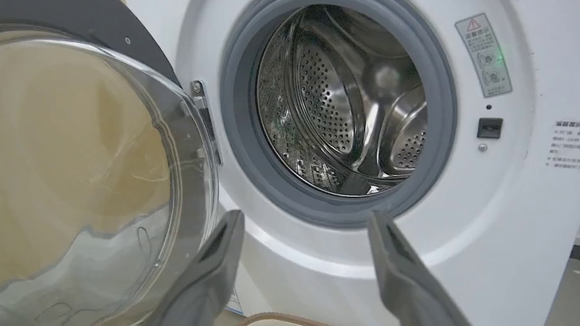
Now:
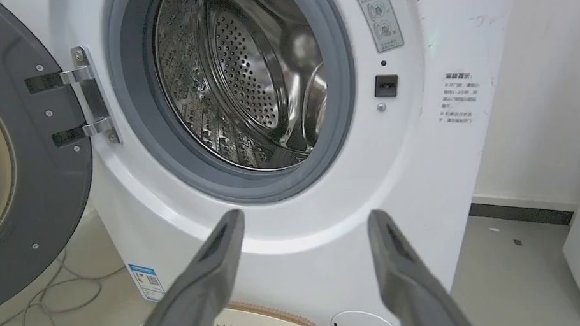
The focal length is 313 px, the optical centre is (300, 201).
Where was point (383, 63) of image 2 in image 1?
[488, 107]
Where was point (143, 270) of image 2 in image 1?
hidden
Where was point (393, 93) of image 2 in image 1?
[496, 135]
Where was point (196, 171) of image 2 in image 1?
[285, 194]
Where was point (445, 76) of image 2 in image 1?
[556, 123]
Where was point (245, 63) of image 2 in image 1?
[326, 91]
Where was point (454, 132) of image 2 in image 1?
[561, 176]
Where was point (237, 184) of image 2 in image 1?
[322, 208]
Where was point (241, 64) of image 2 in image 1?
[322, 92]
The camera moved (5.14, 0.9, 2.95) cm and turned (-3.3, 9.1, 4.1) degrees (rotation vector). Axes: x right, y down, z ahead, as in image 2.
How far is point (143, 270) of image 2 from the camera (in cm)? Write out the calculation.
Same point in image 1: hidden, so can't triangulate
Depth by eye ≈ 62.8 cm
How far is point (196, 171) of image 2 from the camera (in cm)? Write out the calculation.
Same point in image 1: (285, 194)
Lens distortion: small
With the camera's turn undone = (285, 194) rotated by (3.3, -9.1, -4.1) degrees = (233, 178)
Shift in x = 233 − 196 = 37 px
Pixels from centre = 233 − 300 = -67 px
Depth = (focal length × move right − pixels from centre × move ahead) ÷ shift = (313 × 5.14 − (-67) × 2.95) ÷ 37 = (1608.82 − (-197.65)) ÷ 37 = 1806.47 ÷ 37 = 48.8 cm
